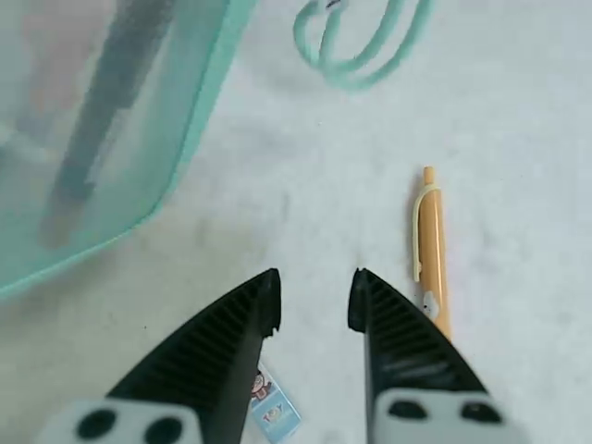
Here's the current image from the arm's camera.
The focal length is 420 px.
proximity winner the pouch @ column 102, row 119 vs the spot at column 148, row 339 = The spot at column 148, row 339
sensor-to-spot at column 145, row 167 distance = 22.8 centimetres
the spot at column 489, row 91 observed depth = 25.5 centimetres
